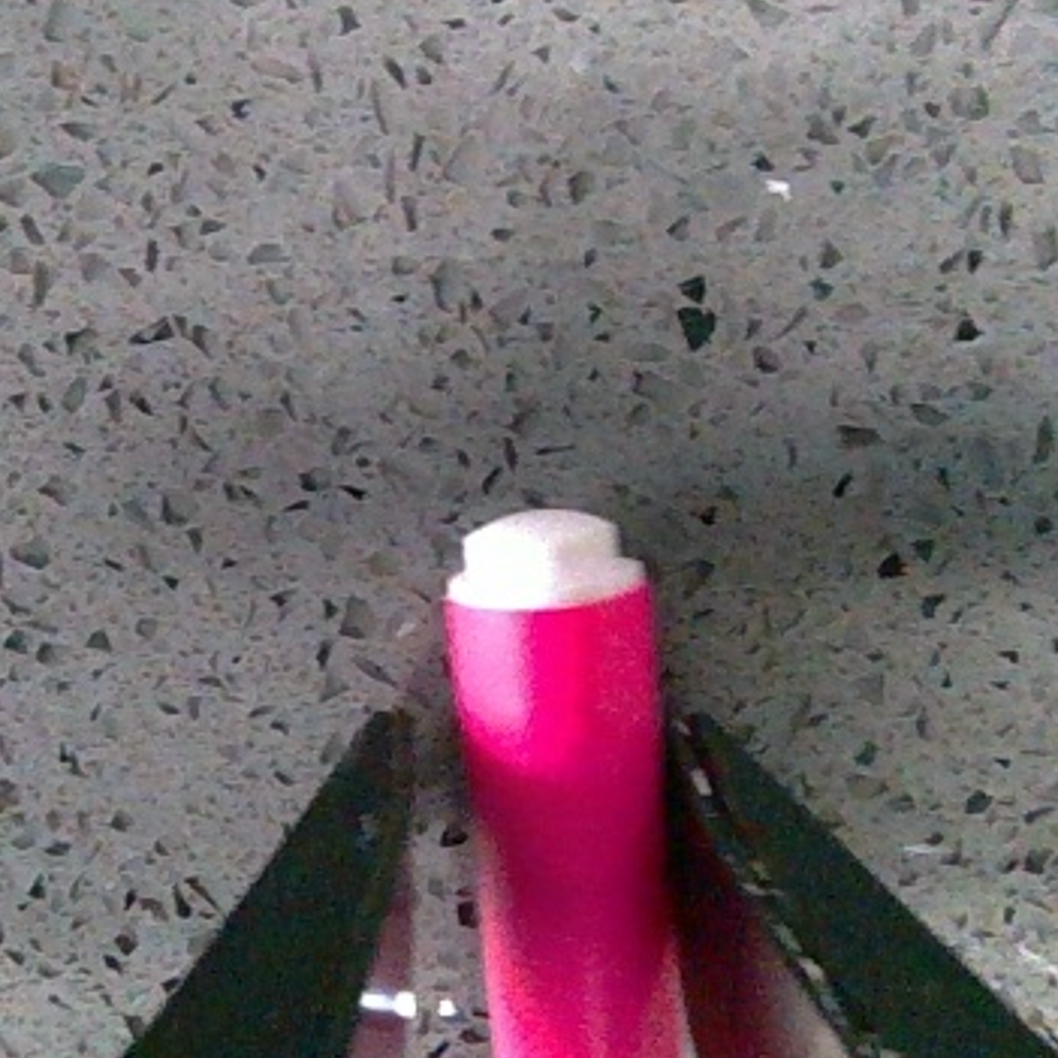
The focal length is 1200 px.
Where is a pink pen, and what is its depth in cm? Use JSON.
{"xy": [547, 616], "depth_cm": 8.5}
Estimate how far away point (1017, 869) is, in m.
0.101
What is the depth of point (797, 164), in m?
0.097
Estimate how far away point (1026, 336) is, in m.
0.097
